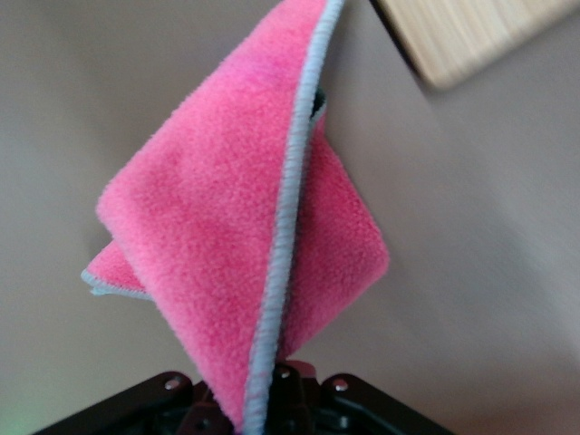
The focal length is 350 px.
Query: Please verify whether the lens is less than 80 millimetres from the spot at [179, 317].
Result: No.
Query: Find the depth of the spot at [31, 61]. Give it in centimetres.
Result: ~18.2 centimetres.
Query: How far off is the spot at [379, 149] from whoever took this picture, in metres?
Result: ~0.160 metres.
